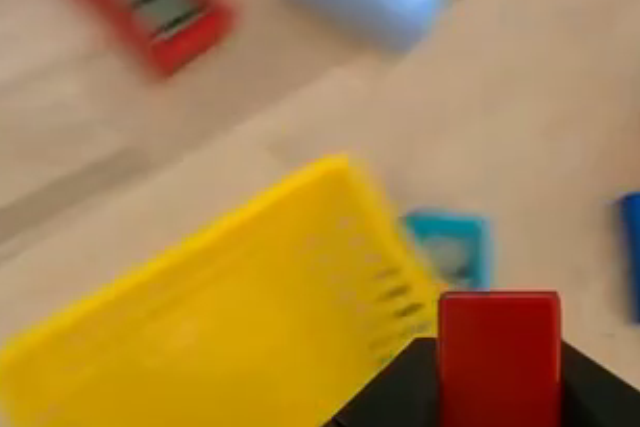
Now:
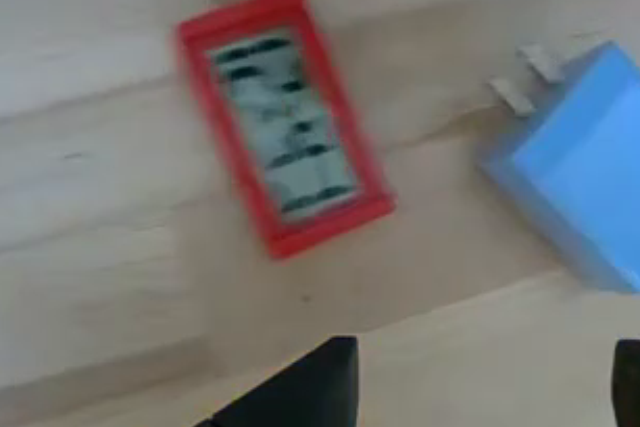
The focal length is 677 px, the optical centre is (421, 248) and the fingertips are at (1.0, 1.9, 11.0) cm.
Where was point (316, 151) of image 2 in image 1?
out of view
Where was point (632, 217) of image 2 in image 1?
out of view
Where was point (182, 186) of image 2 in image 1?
[76, 45]
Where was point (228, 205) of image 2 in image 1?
[110, 55]
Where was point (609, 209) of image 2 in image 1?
out of view
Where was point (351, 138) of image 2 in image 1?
out of view
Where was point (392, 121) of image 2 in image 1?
out of view
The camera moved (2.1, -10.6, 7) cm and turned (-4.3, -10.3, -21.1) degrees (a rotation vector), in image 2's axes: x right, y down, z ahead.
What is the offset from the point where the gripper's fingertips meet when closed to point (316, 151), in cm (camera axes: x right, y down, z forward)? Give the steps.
Same point in image 1: out of view, so can't triangulate
Estimated depth ≈ 17.5 cm
Right of the camera = (x − centre x) × depth / focal length = (316 − 421) × 17.5 / 677 = -2.7 cm
Down from the camera = (y − centre y) × depth / focal length = (151 − 248) × 17.5 / 677 = -2.5 cm
Offset = (right, down, depth) − fingertips = (-2.7, -2.5, 17.5) − (1.0, 1.9, 11.0) = (-3.7, -4.4, 6.5) cm
Between the fingers? no
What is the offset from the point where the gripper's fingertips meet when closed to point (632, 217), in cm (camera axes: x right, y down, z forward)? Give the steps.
Same point in image 1: out of view, so can't triangulate
Estimated depth ≈ 18.6 cm
Right of the camera = (x − centre x) × depth / focal length = (632 − 421) × 18.6 / 677 = 5.8 cm
Down from the camera = (y − centre y) × depth / focal length = (217 − 248) × 18.6 / 677 = -0.9 cm
Offset = (right, down, depth) − fingertips = (5.8, -0.9, 18.6) − (1.0, 1.9, 11.0) = (4.8, -2.8, 7.6) cm
Between the fingers? no
